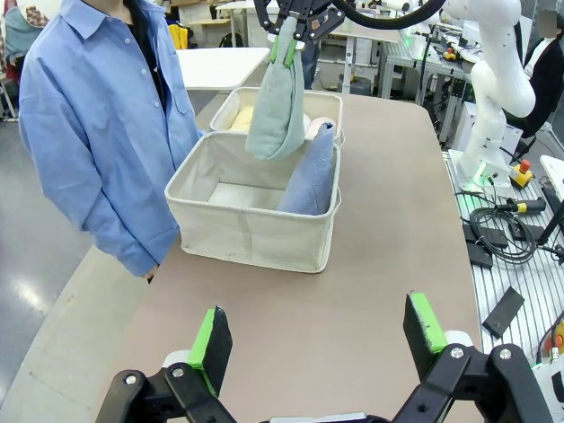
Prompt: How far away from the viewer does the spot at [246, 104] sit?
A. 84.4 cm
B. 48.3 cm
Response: A. 84.4 cm

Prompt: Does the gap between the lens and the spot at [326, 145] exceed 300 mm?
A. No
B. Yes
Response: B. Yes

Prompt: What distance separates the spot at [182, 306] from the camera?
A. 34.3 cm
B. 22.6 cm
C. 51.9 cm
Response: C. 51.9 cm

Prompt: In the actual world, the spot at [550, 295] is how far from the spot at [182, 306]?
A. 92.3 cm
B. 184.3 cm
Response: A. 92.3 cm

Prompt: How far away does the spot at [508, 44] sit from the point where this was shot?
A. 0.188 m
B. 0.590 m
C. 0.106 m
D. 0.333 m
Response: B. 0.590 m

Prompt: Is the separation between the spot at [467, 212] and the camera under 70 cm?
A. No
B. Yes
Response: A. No

